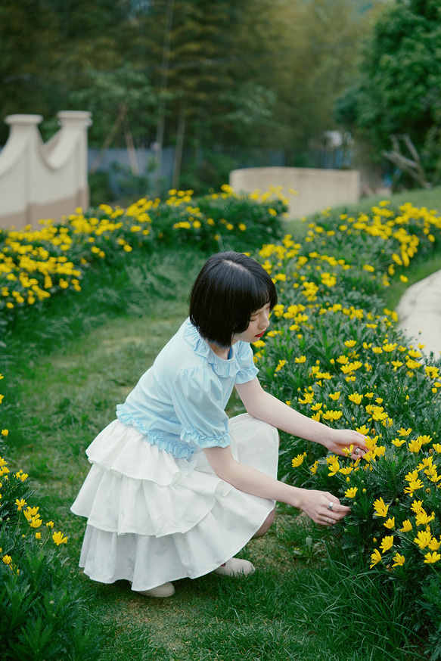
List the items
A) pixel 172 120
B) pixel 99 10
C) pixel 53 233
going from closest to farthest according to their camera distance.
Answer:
pixel 53 233 < pixel 99 10 < pixel 172 120

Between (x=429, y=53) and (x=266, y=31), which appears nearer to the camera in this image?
(x=429, y=53)

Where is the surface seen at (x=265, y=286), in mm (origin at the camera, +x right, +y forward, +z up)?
(118, 1601, 115)

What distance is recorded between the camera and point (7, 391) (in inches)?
113

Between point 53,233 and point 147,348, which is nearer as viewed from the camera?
point 147,348

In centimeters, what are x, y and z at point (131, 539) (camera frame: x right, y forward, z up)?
(-25, 173, -59)

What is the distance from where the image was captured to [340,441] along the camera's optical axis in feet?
5.81

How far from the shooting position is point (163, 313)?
422cm

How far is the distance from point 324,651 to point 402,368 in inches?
42.3

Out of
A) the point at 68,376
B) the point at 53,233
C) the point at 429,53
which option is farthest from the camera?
the point at 429,53

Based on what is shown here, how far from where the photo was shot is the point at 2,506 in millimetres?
1657

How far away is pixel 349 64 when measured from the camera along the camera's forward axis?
19062 millimetres

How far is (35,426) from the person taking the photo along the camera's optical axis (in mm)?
2779

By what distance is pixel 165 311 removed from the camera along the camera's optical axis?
4.26 meters

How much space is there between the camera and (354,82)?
15234 mm

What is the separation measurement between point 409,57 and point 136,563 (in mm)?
10895

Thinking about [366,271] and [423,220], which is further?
[423,220]

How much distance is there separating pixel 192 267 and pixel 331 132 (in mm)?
18481

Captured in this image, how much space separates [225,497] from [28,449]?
1275 millimetres

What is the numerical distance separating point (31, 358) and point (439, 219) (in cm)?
327

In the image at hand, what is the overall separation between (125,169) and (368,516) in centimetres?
1680

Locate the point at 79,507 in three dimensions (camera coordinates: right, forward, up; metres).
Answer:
(-0.41, 1.78, -0.51)

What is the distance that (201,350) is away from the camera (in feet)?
5.41
